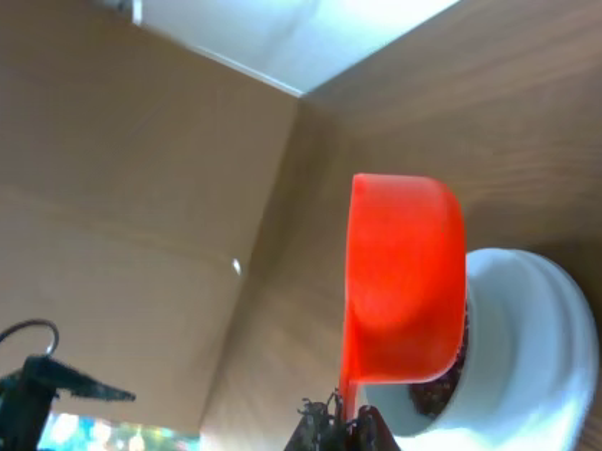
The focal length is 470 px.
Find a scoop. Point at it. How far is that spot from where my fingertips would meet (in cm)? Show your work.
Where the fingertips would meet: pixel (350, 428), depth ≈ 9.5 cm
Scoop: pixel (407, 249), depth ≈ 10.7 cm
Forward = object depth − fingertip depth = 10.7 − 9.5 = 1.2 cm
Right of the fingertips ≈ 1.3 cm
Down from the fingertips ≈ -3.7 cm
Total distance = √(forward² + right² + down²) = √(1.2² + 1.3² + (-3.7)²) = 4.1 cm
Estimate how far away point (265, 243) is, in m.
1.006
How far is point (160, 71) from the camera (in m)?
0.955
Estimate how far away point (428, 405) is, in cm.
31.7
